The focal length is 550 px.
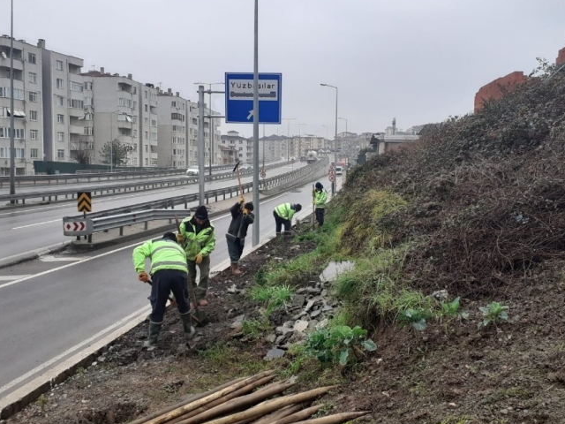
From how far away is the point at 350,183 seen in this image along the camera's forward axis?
23.7 meters

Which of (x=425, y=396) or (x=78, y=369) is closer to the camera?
(x=425, y=396)

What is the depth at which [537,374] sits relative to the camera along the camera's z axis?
3939mm

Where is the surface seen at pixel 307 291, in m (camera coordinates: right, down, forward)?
(0.38, 1.19, 8.18)

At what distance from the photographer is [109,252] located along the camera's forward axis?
15.4 m

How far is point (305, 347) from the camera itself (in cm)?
564

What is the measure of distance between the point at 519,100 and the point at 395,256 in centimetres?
883

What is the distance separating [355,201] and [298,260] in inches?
230

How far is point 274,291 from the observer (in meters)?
8.43

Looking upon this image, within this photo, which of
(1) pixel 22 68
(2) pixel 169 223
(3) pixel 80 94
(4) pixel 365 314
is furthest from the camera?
(3) pixel 80 94

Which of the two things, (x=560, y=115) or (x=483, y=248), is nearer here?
(x=483, y=248)

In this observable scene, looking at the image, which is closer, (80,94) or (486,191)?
(486,191)

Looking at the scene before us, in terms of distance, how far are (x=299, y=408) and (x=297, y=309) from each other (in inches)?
136

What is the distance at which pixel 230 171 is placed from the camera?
72165 millimetres

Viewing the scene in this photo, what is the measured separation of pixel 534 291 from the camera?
18.2 feet

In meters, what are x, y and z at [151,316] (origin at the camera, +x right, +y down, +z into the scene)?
(-1.68, 1.34, 7.06)

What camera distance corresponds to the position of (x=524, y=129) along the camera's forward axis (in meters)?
11.2

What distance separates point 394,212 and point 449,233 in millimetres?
2344

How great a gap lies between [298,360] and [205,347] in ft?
5.60

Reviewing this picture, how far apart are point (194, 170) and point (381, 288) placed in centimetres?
5418

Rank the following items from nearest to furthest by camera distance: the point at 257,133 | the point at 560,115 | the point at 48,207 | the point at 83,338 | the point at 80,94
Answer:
1. the point at 83,338
2. the point at 560,115
3. the point at 257,133
4. the point at 48,207
5. the point at 80,94

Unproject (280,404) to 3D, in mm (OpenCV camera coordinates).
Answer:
(-16, 1406, 4017)

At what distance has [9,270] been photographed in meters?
12.7
